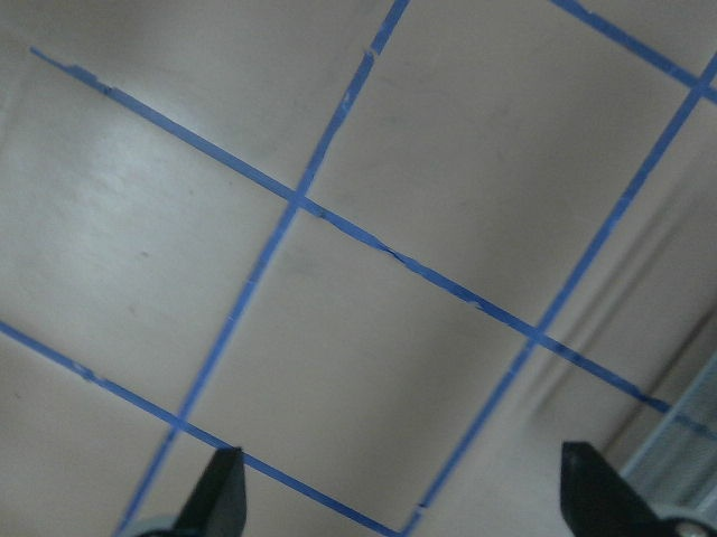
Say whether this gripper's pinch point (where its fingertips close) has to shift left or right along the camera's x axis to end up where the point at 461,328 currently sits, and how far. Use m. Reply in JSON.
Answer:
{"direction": "right", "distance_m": 0.073}

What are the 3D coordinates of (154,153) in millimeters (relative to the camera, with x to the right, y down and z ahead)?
(-177, -93, 434)

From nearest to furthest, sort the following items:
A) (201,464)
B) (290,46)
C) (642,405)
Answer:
(290,46)
(642,405)
(201,464)

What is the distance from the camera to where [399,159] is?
0.43m

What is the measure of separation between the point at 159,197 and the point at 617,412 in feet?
1.46

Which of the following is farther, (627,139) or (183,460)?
(183,460)

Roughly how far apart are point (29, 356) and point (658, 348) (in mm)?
565

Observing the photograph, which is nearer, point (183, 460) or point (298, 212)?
point (298, 212)

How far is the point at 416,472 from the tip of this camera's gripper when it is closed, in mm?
351

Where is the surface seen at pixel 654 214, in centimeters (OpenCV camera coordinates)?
(23.9, -4.2, 42.6)

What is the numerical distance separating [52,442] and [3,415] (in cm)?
5.2

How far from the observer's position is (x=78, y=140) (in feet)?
1.43

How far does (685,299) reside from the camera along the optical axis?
1.438 feet

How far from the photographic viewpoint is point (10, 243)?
1.495 feet

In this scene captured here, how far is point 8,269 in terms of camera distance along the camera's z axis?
461mm

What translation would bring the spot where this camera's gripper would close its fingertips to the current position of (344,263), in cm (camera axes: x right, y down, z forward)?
(-2.8, -6.1, 28.6)

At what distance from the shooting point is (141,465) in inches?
19.44

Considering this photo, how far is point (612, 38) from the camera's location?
40.1 centimetres

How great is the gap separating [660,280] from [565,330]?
0.09m

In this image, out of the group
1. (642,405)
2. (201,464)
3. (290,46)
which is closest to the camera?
(290,46)

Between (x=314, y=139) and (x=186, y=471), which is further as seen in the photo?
(x=186, y=471)

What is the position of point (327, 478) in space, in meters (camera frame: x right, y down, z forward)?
(-0.035, 0.201, 0.488)

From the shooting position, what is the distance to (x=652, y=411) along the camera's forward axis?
0.46 metres

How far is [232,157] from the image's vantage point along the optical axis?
432mm

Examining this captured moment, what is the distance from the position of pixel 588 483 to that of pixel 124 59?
0.44m

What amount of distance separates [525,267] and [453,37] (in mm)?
196

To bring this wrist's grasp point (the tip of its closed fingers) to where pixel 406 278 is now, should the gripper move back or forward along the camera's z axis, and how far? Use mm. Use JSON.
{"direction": "forward", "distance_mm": 286}
